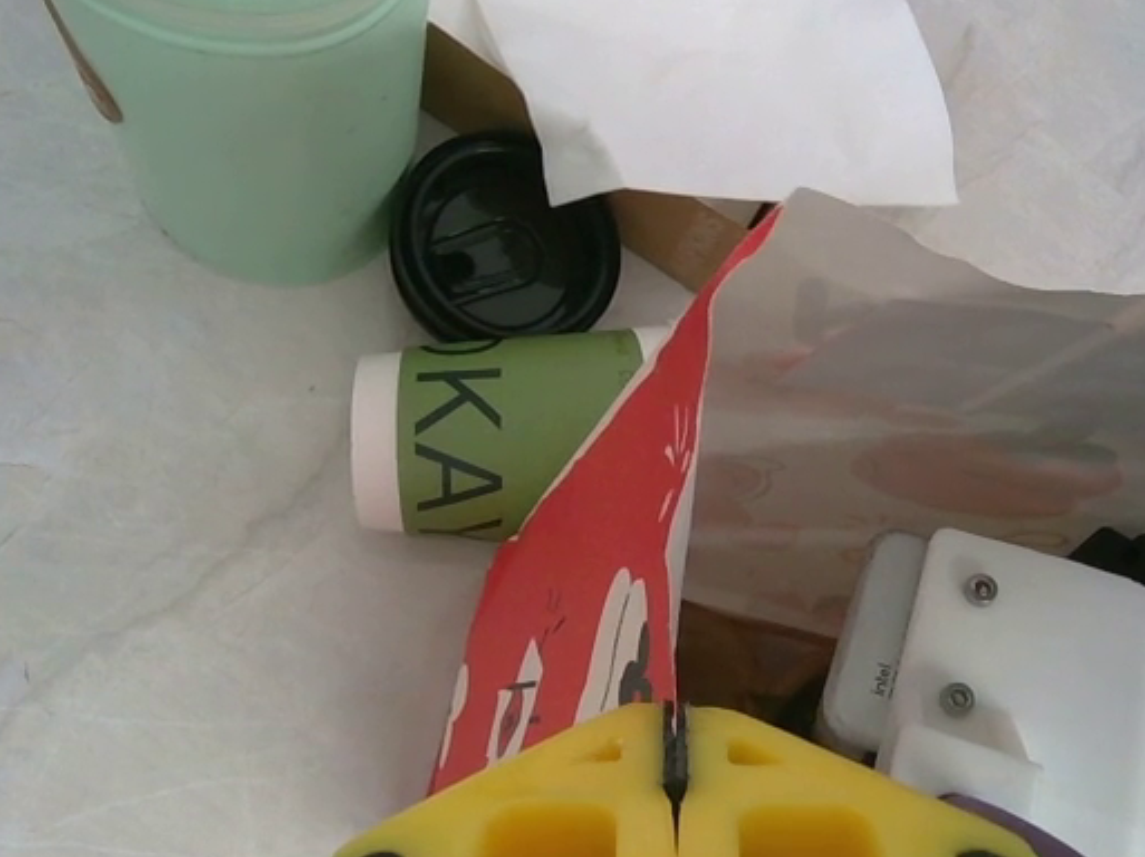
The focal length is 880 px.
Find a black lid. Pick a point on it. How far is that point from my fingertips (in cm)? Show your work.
Where the fingertips would meet: at (680, 758), depth: about 9.3 cm
Black lid: at (494, 262), depth: about 35.1 cm
Forward = object depth - fingertip depth = 35.1 - 9.3 = 25.8 cm
Right of the fingertips: about -7.2 cm
Down from the fingertips: about -10.1 cm
Straight-line distance = sqrt(forward^2 + right^2 + down^2) = sqrt(25.8^2 + (-7.2)^2 + (-10.1)^2) = 28.6 cm
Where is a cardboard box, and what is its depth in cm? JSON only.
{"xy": [677, 233], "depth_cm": 36.7}
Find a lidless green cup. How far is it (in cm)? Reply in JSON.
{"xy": [465, 425], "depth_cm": 27.8}
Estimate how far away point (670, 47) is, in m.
0.377
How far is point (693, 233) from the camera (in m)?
0.362
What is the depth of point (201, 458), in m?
0.316
